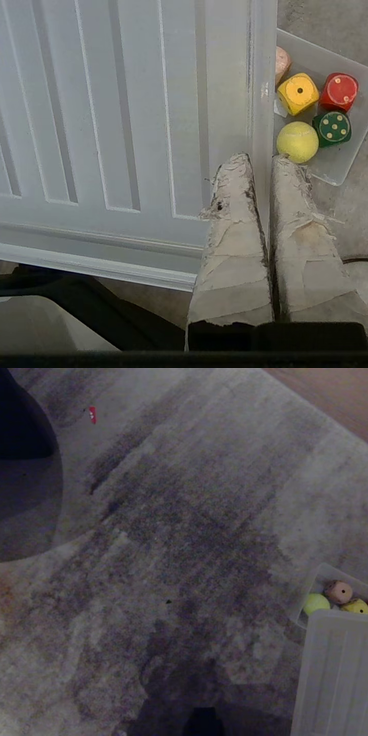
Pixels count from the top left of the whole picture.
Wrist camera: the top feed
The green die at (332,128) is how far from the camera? 47.4 centimetres
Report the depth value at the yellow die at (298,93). 48.6 centimetres
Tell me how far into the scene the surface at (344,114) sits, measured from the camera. 48.1 centimetres
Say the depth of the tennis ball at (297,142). 48.1 centimetres
